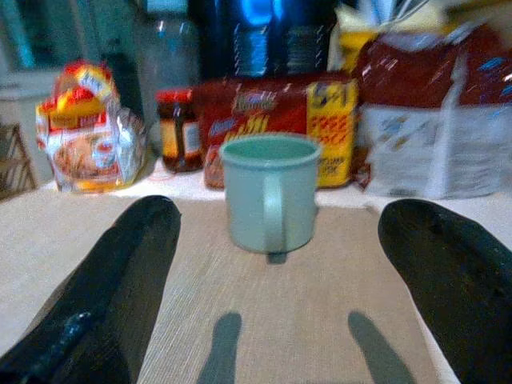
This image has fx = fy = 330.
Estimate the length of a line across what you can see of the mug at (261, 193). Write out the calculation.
Physical size ≈ 7.3 cm
Edge pixels: (226, 193), (315, 193)
Apparent size = 315 − 226 = 89 px
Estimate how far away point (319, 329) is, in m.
0.197
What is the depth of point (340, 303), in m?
0.216
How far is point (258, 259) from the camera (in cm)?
26.0
